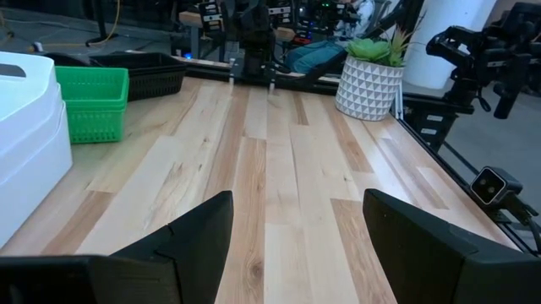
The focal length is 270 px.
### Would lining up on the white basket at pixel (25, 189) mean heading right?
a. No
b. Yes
a

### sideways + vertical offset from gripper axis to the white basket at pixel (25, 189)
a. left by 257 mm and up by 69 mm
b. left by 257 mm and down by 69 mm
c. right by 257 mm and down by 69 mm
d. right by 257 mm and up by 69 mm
b

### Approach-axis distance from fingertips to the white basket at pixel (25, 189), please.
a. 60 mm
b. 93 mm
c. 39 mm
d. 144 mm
d

